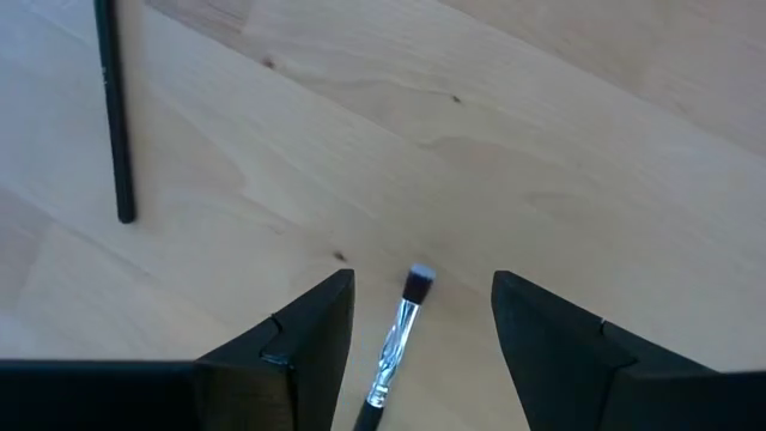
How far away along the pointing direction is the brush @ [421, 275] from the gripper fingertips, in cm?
About 2.7 cm.

